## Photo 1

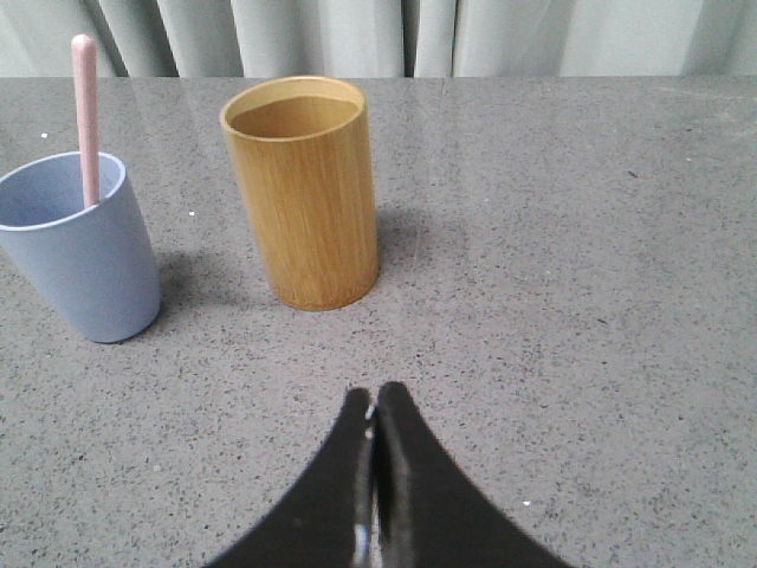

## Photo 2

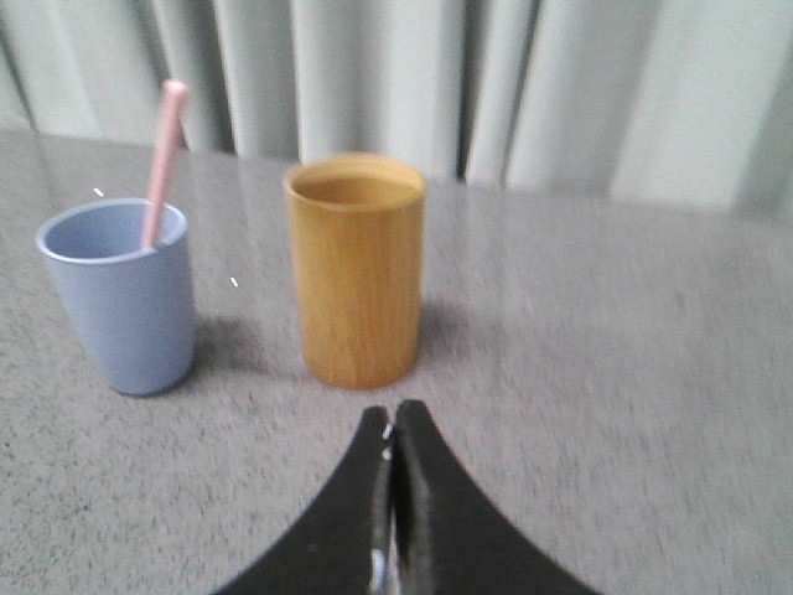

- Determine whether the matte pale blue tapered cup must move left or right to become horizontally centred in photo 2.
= right
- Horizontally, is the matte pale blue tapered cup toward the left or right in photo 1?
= left
